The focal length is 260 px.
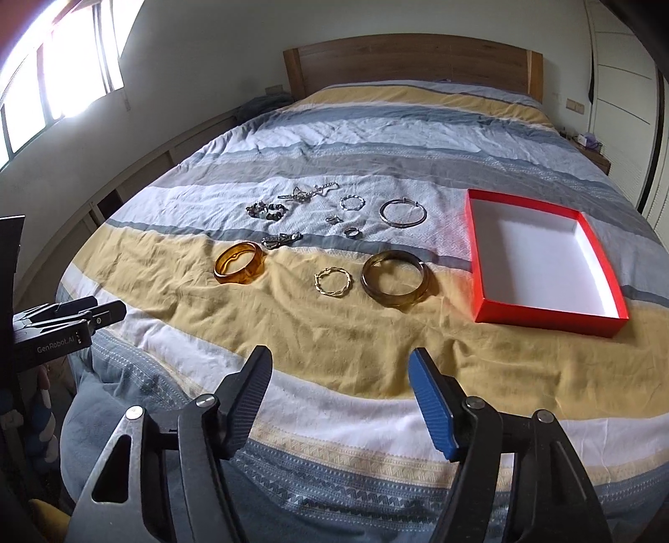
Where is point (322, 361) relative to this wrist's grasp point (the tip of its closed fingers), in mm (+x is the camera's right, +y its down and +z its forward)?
(-18, 32, 94)

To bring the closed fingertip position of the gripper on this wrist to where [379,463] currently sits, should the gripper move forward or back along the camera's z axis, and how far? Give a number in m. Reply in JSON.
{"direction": "forward", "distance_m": 0.024}

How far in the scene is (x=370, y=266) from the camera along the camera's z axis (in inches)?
11.76

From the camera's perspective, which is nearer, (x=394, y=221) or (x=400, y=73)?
(x=394, y=221)

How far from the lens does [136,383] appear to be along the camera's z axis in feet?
0.63

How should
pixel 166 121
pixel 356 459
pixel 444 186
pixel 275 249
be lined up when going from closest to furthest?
pixel 356 459 < pixel 275 249 < pixel 444 186 < pixel 166 121

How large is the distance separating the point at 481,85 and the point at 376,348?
1802 mm

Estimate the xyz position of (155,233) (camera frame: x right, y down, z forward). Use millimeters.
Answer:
(-402, -111, 448)

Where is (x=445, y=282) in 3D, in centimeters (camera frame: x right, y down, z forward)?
(11.5, -0.2, 26.9)

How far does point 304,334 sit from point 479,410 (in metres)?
0.19

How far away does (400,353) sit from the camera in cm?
22.0

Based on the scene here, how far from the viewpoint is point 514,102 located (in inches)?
35.95

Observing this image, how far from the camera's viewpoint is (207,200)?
51.4 centimetres

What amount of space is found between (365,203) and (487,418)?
0.38 metres

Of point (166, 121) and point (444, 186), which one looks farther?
point (166, 121)

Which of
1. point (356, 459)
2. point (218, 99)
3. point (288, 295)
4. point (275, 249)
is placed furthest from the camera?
point (218, 99)

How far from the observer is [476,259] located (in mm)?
243

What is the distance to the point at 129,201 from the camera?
2.119ft

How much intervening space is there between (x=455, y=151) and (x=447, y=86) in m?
1.03

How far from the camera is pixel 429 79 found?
1234 mm

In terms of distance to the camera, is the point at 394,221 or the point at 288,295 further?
the point at 394,221

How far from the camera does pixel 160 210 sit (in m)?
0.53

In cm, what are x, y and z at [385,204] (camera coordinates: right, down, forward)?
(7.1, -12.7, 39.1)

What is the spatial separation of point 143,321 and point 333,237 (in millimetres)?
305

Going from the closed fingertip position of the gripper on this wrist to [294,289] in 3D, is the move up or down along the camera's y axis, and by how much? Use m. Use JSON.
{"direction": "up", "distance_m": 0.031}

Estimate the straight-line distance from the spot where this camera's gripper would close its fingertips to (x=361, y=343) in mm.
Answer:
104

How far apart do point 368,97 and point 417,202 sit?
3.833 feet
